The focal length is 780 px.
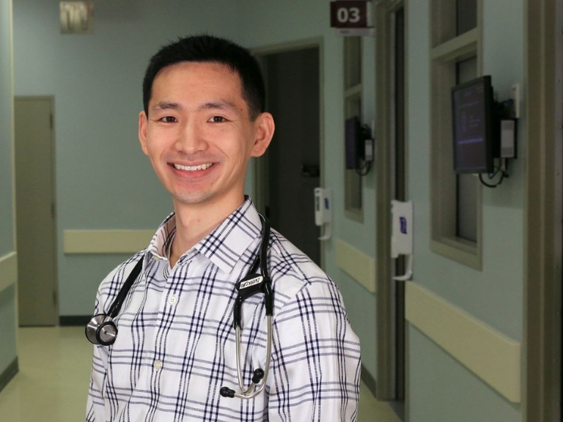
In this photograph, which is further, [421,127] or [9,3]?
[9,3]

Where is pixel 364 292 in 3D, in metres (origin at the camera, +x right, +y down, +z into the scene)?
(0.56, 0.55, 5.27)

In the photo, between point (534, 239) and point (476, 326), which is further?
point (476, 326)

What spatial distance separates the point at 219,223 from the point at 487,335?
1805 millimetres

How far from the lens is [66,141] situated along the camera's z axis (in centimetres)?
725

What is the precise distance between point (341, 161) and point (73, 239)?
284 cm

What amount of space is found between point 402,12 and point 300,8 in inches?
80.2

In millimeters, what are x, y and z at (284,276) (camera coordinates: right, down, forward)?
(4, 99, 1175)

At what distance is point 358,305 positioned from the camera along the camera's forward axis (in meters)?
5.51

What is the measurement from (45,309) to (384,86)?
425 centimetres

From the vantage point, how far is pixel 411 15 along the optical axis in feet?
13.0

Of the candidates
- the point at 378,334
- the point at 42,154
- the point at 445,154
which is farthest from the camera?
the point at 42,154

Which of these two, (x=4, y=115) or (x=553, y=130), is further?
(x=4, y=115)

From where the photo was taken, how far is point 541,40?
8.08 feet

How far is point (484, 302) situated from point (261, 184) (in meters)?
4.37

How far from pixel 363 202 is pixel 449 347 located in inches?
80.3

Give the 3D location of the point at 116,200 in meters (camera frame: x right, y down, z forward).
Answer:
(-1.58, -0.10, 7.36)

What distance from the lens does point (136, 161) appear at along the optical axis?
24.1ft

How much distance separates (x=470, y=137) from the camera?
2.86 metres

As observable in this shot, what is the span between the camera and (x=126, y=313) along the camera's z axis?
132 cm

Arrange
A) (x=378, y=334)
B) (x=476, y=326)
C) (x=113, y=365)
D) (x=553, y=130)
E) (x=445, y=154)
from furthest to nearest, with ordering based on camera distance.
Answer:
(x=378, y=334) → (x=445, y=154) → (x=476, y=326) → (x=553, y=130) → (x=113, y=365)

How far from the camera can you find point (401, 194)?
15.5 feet

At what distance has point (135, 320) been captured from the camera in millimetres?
1298
